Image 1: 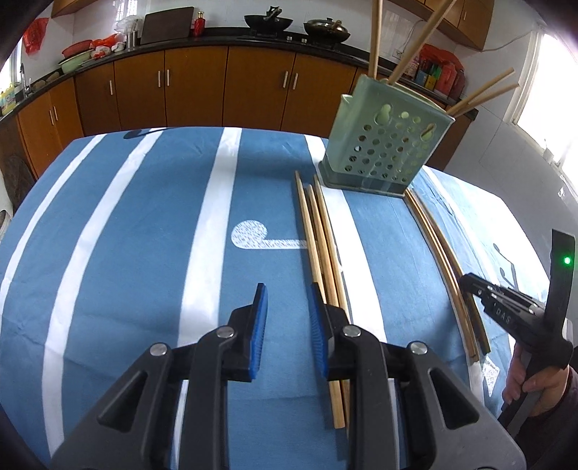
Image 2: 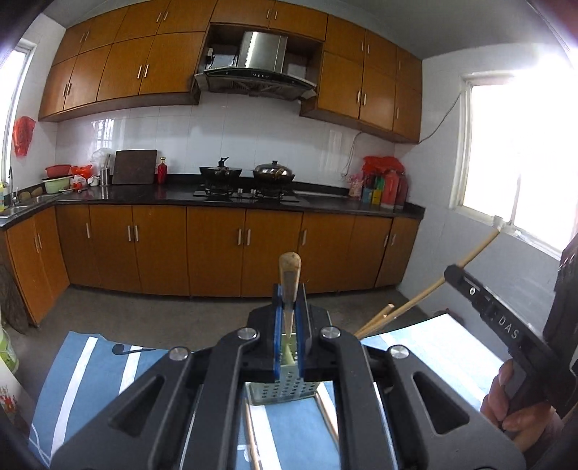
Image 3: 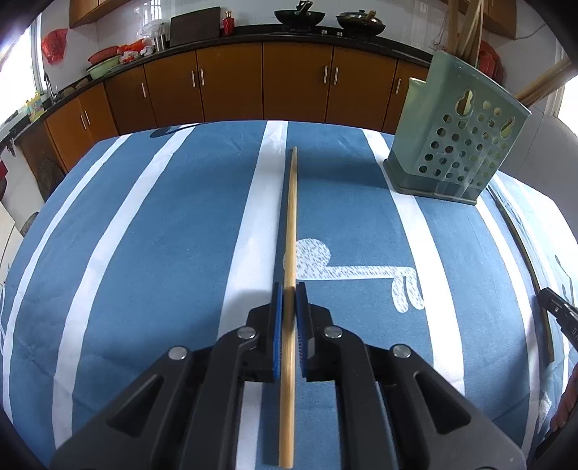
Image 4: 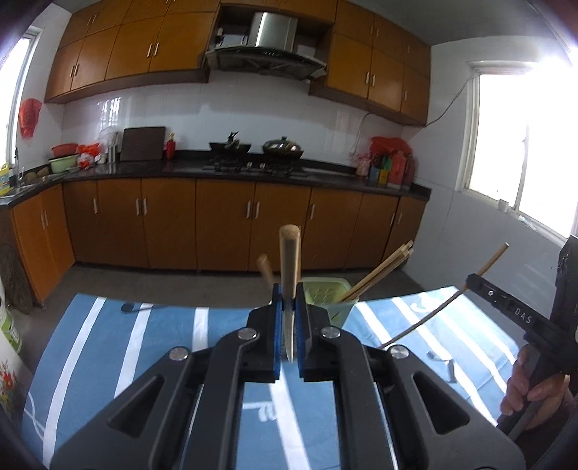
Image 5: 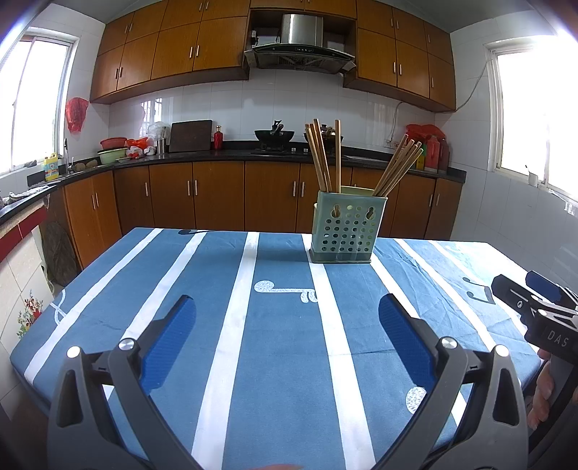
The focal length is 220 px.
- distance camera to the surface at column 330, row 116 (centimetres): 186
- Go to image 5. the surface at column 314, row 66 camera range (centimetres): 154
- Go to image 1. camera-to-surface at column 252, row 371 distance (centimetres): 6
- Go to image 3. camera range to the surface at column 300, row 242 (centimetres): 16
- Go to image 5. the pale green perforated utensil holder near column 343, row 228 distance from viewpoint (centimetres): 41
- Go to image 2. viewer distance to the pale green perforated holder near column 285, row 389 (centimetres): 32
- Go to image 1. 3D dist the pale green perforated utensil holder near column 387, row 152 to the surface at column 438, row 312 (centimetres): 19
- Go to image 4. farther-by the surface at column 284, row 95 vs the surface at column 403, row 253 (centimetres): 141
